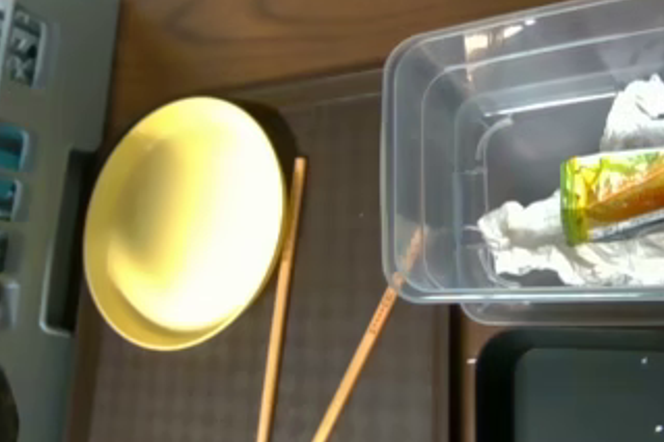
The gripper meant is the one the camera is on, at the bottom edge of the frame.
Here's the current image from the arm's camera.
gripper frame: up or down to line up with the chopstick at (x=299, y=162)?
down

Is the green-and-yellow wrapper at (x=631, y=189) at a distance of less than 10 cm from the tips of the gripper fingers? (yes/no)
no

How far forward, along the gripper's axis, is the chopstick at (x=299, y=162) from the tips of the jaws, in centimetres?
35.9 cm

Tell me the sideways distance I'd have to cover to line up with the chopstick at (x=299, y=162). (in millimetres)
left 29 mm

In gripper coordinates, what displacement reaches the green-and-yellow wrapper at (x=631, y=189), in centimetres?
right 14.3 cm; down 7.2 cm; forward 22.8 cm

